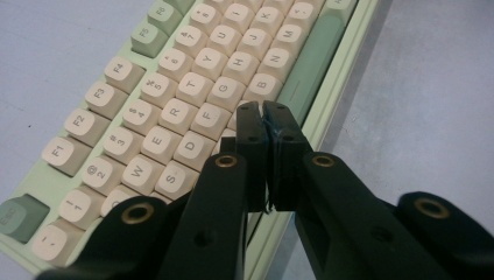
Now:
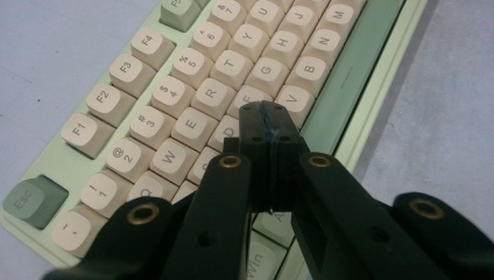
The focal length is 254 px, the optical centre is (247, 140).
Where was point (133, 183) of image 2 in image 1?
[106, 197]
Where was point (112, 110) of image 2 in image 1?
[87, 132]
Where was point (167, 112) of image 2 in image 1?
[137, 131]
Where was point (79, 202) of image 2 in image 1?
[59, 216]
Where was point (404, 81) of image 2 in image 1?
[357, 89]
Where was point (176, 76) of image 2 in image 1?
[144, 98]
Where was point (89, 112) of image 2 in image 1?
[68, 135]
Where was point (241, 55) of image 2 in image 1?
[202, 76]
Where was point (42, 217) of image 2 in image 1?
[25, 232]
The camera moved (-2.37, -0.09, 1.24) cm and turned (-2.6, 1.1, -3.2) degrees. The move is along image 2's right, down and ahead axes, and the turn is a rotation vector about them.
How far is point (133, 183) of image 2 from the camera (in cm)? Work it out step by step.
Same point in image 1: (106, 197)
Lens distortion: small
Without the rotation = (106, 197) rotated by (2.6, -1.1, 3.2) degrees = (98, 177)
Shift in x = 98 - 133 = -35 px
Pixels from centre = 98 - 247 = -149 px
Depth = (focal length * move right - pixels from centre * move ahead) / shift = (254 * (-2.37) - (-149) * 1.24) / (-35) = (-601.98 - (-184.76)) / (-35) = -417.22 / (-35) = 11.9 cm
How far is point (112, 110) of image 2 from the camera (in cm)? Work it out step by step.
Same point in image 1: (87, 132)
Lens distortion: small
Without the rotation = (87, 132) rotated by (2.6, -1.1, 3.2) degrees = (81, 111)
Shift in x = 81 - 112 = -31 px
Pixels from centre = 81 - 247 = -166 px
Depth = (focal length * move right - pixels from centre * move ahead) / shift = (254 * (-2.37) - (-166) * 1.24) / (-31) = (-601.98 - (-205.84)) / (-31) = -396.14 / (-31) = 12.8 cm
